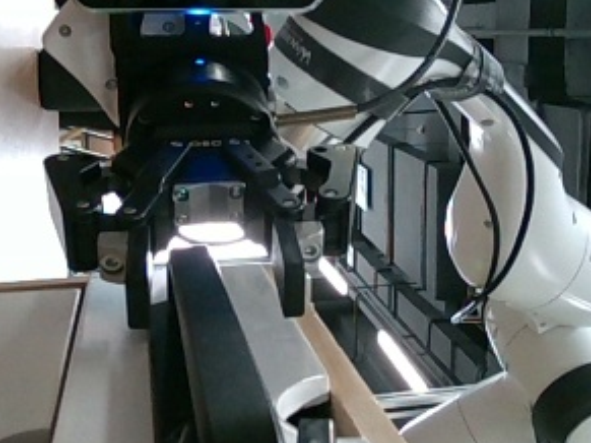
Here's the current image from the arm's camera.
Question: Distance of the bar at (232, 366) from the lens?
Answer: 0.162 meters

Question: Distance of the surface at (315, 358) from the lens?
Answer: 0.248 meters

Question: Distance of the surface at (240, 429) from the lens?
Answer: 0.144 meters

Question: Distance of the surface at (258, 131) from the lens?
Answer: 0.331 meters

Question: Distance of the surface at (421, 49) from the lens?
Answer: 0.531 meters

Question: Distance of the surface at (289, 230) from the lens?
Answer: 0.316 meters

